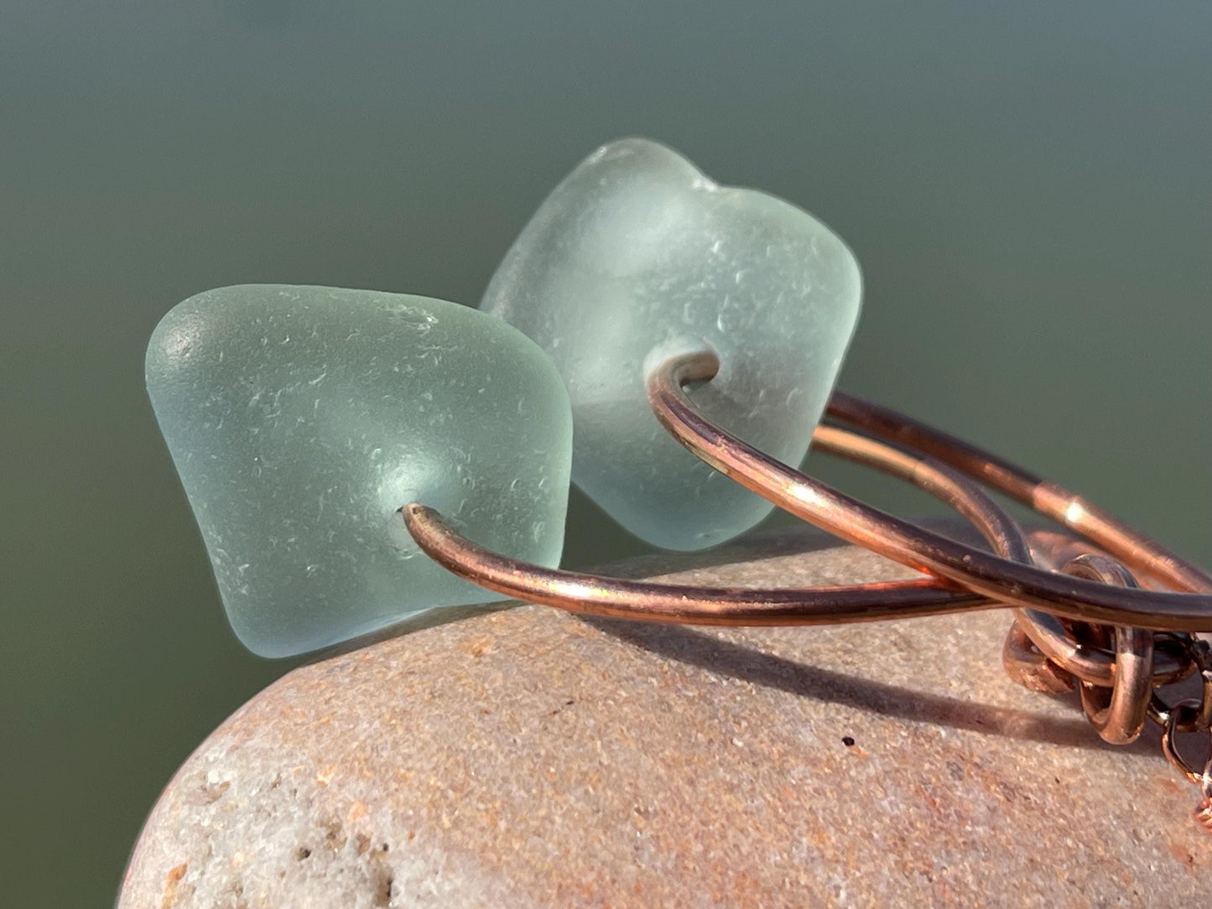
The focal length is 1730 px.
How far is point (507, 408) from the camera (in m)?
0.064
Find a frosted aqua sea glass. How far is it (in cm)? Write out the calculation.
Pixel: (354, 452)
Edge pixels: (161, 427), (565, 470)
Size in pixels = sqrt((565 - 161)^2 + (470 - 427)^2) = 406 px
Physical size ≈ 1.5 cm
Distance from the camera = focal length * physical size / size in pixels = 1730 * 1.5 / 406 = 6.4 cm
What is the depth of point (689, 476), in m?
0.070
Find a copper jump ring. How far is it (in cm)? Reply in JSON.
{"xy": [1130, 664], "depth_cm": 5.9}
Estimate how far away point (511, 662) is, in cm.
6.2
